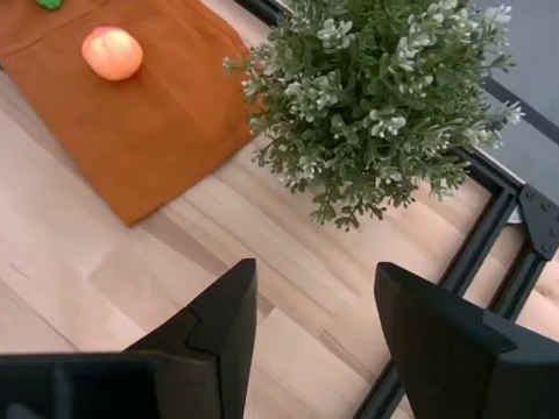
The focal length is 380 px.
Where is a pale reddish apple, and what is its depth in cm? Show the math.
Location: (112, 52)
Edges: (94, 71), (130, 35)
Span in pixels = √((130 − 94)² + (71 − 35)²) = 51 px
Actual span ≈ 5.0 cm
Distance from the camera = focal length × actual span / span in pixels = 380 × 5.0 / 51 = 37.3 cm
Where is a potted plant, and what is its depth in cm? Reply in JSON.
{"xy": [379, 94], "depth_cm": 23.2}
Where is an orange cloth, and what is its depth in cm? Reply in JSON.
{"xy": [157, 128], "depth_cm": 39.2}
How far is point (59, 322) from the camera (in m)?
0.337
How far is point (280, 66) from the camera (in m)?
0.237
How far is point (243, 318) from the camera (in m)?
0.080
